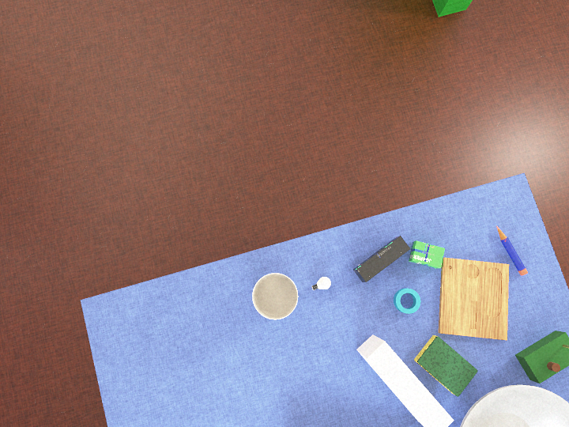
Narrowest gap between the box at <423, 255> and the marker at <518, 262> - 4.9 inches
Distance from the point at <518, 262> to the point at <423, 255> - 7.9 inches
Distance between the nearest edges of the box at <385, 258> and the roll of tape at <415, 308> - 2.2 inches
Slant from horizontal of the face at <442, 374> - 0°
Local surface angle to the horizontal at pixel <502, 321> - 0°
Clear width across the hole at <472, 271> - 1.2 inches
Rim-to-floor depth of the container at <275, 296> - 3.3 inches
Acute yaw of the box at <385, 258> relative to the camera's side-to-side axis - 36°
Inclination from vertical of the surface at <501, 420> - 90°
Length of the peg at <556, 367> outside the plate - 0.6 inches
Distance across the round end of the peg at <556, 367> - 0.6 inches
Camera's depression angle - 81°
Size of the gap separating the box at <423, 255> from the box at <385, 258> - 0.5 inches
